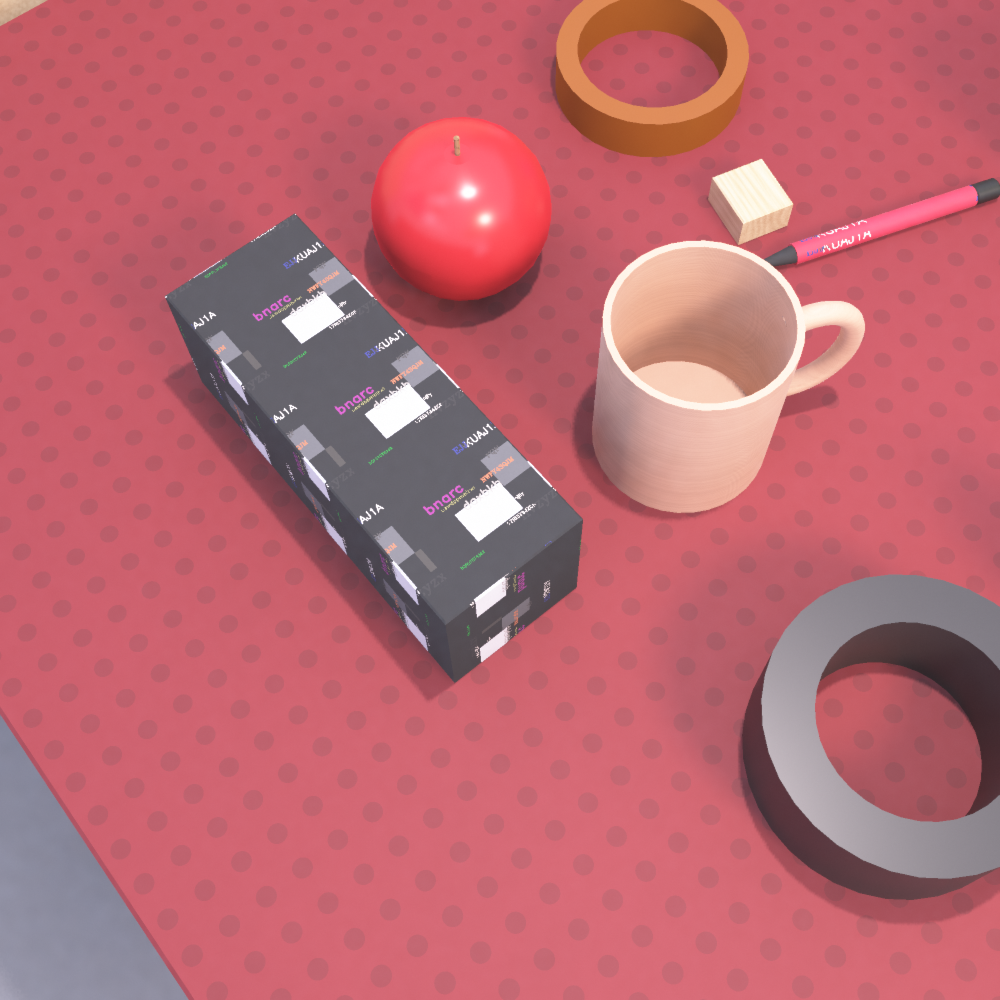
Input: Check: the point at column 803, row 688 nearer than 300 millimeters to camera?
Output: No.
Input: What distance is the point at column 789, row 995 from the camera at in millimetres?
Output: About 484 millimeters.
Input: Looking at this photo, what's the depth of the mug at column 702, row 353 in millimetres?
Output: About 590 millimeters.
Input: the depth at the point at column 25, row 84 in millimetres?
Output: About 686 millimeters.
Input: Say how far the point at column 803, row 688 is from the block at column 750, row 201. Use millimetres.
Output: About 254 millimeters.
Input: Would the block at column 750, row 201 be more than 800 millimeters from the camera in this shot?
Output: No.
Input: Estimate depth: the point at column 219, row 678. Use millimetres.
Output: About 541 millimeters.
